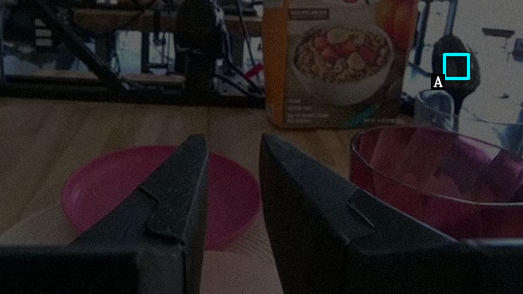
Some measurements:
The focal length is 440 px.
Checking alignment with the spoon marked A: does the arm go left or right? With respect to the fingers, the spoon marked A is located on the right.
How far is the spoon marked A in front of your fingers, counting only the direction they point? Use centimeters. Depth-wise, along the approach, the spoon marked A lies in front of the fingers by 27.2 cm.
